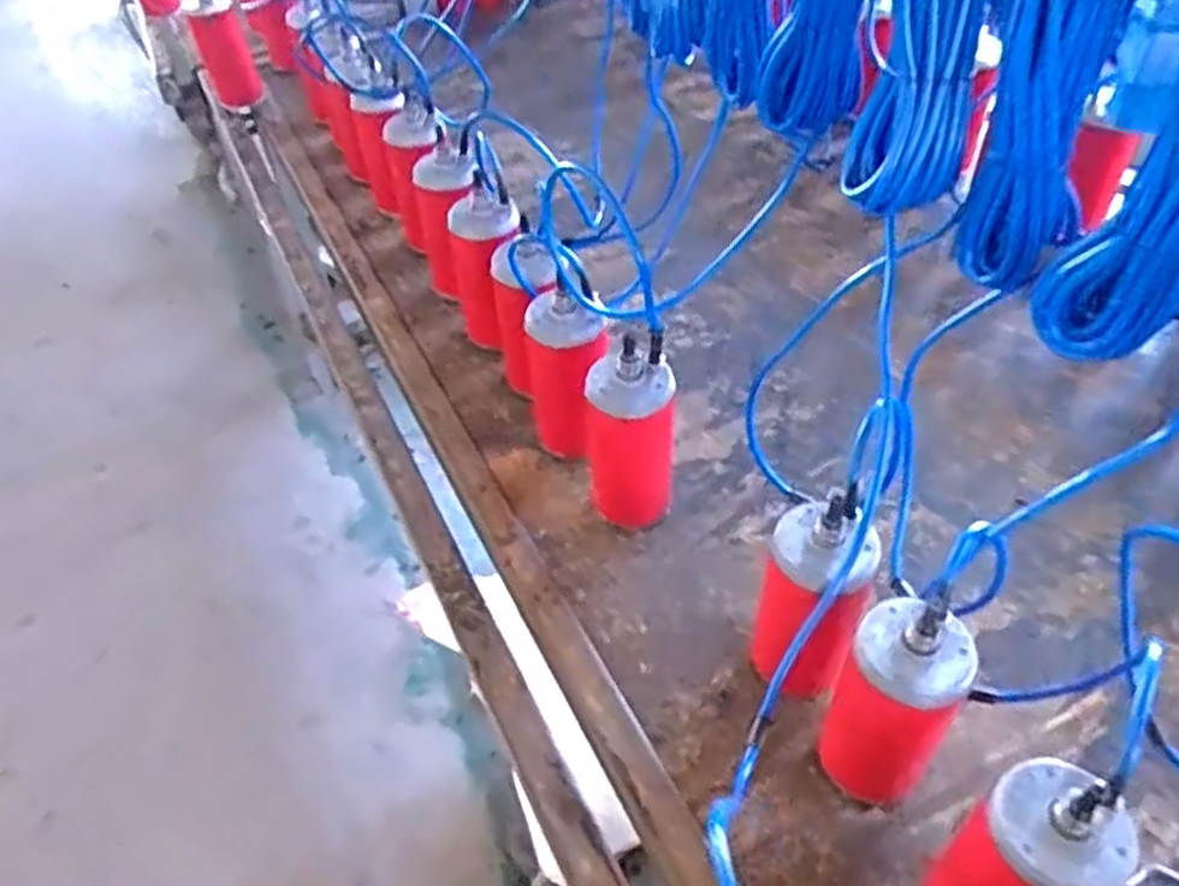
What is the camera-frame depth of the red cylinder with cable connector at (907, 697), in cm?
60.7
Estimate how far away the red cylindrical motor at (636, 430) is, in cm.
78.5
